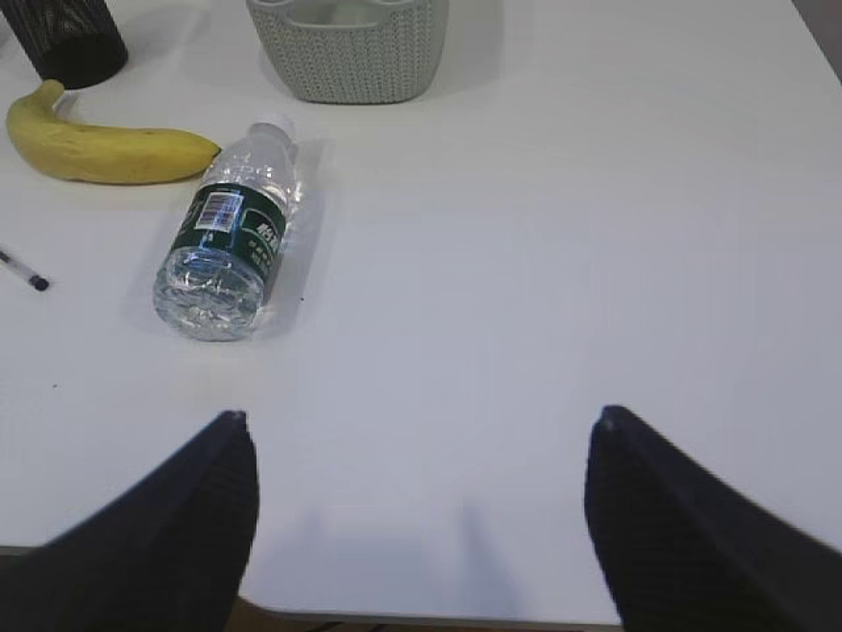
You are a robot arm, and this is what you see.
<question>tool tip to the bottle at pixel <233, 231>, distance please
Reply in plain English.</question>
<answer>Around 0.291 m, I'd say.</answer>
